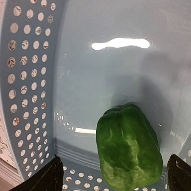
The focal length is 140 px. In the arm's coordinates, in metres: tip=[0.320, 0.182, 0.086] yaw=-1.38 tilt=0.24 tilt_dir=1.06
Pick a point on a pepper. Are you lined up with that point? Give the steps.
Pepper: pixel (129, 147)
Going straight down, the gripper lands at: (119, 147)
Gap right in the picture ≈ 0.009 m
Gap up in the picture ≈ 0.000 m
Picture right, in the arm's axes = (cos(yaw), sin(yaw)) = (cos(-1.38), sin(-1.38)) = (0.190, -0.982)
Picture up, in the arm's axes = (-sin(yaw), cos(yaw)) = (0.982, 0.190)
Move = gap right · picture right + gap up · picture up = 0.009 · (0.190, -0.982) + 0.000 · (0.982, 0.190) = (0.002, -0.009) m
Target = tip + move = (0.320, 0.182) + (0.002, -0.009) = (0.322, 0.173) m
Length of the move = √(0.002² + (-0.009)²) = 0.009 m
Lined up (within 0.02 m)? 0.009 < 0.02, so yes
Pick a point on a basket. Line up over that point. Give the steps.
Basket: pixel (25, 79)
Going straight down, the gripper lands at: (119, 147)
Gap right in the picture ≈ -0.090 m
Gap up in the picture ≈ 0.062 m
Picture right, in the arm's axes = (cos(yaw), sin(yaw)) = (cos(-1.38), sin(-1.38)) = (0.190, -0.982)
Picture up, in the arm's axes = (-sin(yaw), cos(yaw)) = (0.982, 0.190)
Move = gap right · picture right + gap up · picture up = -0.090 · (0.190, -0.982) + 0.062 · (0.982, 0.190) = (0.044, 0.100) m
Target = tip + move = (0.320, 0.182) + (0.044, 0.100) = (0.364, 0.282) m
Length of the move = √(0.044² + 0.100²) = 0.109 m
Lined up before moving (within 0.02 m)? 0.109 ≥ 0.02, so no
